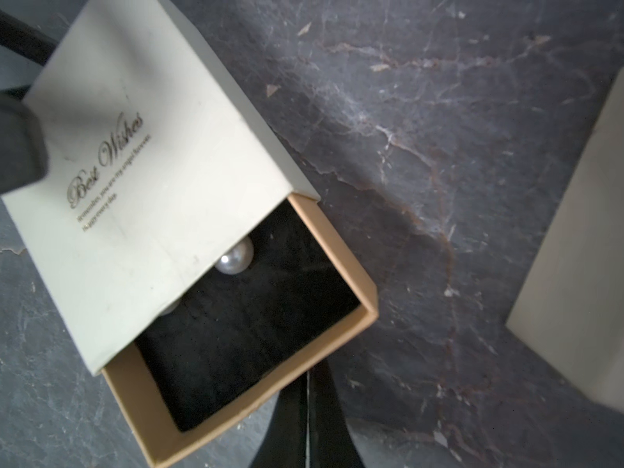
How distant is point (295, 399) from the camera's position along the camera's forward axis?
2.86 inches

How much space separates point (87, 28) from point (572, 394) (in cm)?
19.4

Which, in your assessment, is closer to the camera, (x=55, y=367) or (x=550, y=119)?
(x=550, y=119)

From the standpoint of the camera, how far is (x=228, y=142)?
0.075m

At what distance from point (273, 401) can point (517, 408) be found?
0.282 ft

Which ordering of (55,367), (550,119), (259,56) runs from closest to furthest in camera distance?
(550,119) < (259,56) < (55,367)

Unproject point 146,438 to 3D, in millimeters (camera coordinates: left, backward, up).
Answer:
(56, -88, -64)

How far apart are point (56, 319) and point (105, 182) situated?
10.8cm

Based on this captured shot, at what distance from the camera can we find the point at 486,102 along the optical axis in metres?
0.087

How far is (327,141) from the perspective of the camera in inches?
3.96

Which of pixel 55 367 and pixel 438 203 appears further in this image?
pixel 55 367

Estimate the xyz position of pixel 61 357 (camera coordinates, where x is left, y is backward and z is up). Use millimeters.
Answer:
(138, -141, -64)

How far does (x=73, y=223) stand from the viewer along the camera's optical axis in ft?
0.296

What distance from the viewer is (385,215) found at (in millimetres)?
96

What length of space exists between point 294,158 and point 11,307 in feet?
0.624

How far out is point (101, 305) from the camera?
8.8cm

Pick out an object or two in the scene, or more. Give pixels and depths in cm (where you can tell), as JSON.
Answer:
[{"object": "jewelry box", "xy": [126, 154], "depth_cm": 8.4}, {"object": "drawer", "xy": [344, 263]}]

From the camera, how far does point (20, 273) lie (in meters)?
0.147
